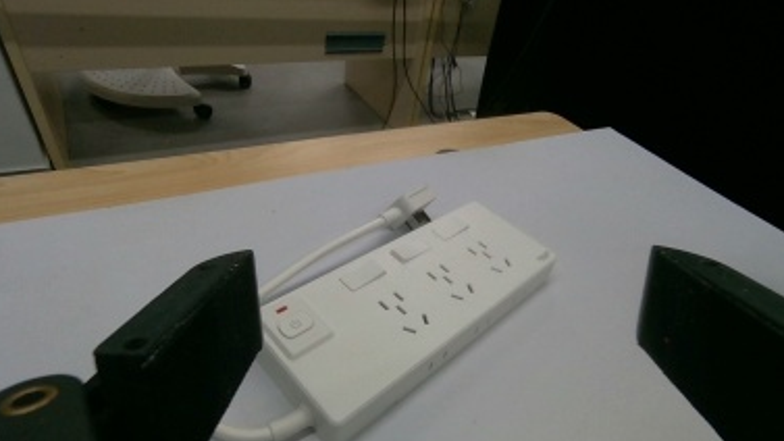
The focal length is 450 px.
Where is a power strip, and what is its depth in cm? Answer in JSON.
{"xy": [419, 306], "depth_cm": 28.1}
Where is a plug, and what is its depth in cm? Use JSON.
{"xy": [412, 209], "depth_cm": 34.9}
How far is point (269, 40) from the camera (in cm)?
136.0
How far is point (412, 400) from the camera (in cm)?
26.0
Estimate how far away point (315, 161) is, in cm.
47.8
